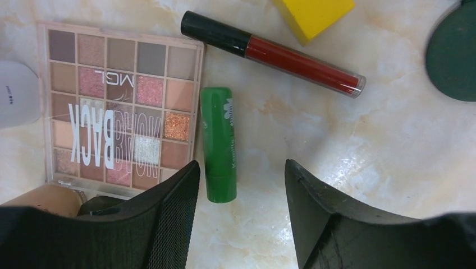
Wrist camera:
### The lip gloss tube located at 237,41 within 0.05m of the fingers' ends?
no

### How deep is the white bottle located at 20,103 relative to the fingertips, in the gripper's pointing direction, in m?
About 0.030m.

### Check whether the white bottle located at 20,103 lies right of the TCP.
no

